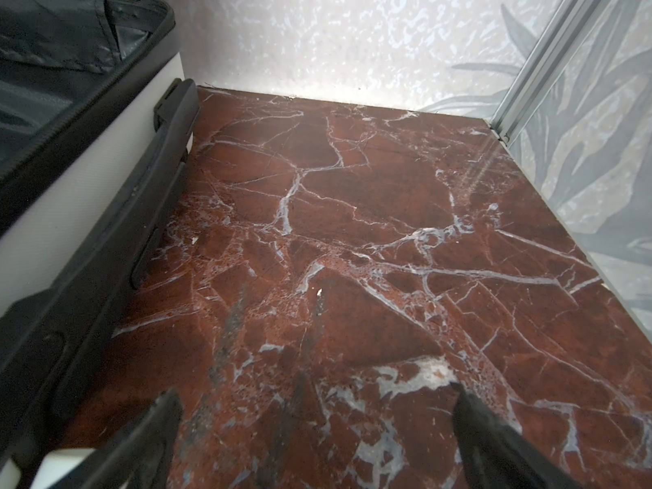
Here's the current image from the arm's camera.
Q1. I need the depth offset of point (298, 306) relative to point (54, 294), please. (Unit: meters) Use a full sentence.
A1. The depth of point (298, 306) minus the depth of point (54, 294) comes out to 0.101 m.

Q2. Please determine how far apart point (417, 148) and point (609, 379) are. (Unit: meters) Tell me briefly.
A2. The distance from point (417, 148) to point (609, 379) is 0.252 m.

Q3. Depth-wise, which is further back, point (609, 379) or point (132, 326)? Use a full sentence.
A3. Between point (609, 379) and point (132, 326), the greater distance from the camera belongs to point (609, 379).

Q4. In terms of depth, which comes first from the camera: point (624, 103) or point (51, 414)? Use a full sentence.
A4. Between point (624, 103) and point (51, 414), the one more in the foreground is point (51, 414).

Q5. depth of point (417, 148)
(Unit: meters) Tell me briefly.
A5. Along the camera's viewing axis, point (417, 148) is 0.335 m out.

